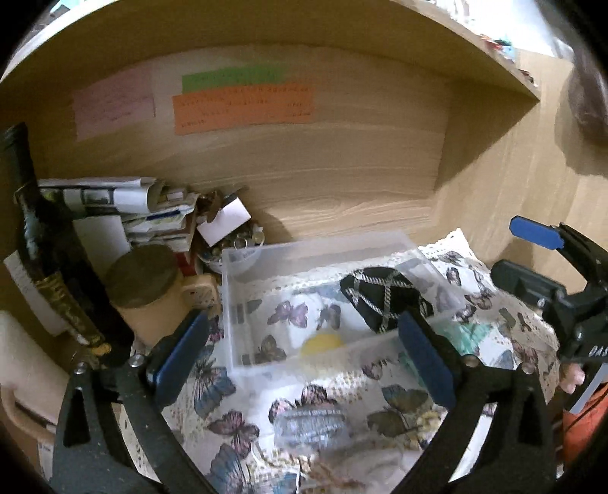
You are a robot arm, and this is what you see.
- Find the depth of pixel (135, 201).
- That's 18.9 cm.
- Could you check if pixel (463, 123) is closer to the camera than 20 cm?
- No
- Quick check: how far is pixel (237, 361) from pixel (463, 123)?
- Straight line: 54.4 cm.
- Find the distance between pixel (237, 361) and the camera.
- Its depth is about 17.1 cm.
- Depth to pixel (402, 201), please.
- It's about 47.6 cm away.
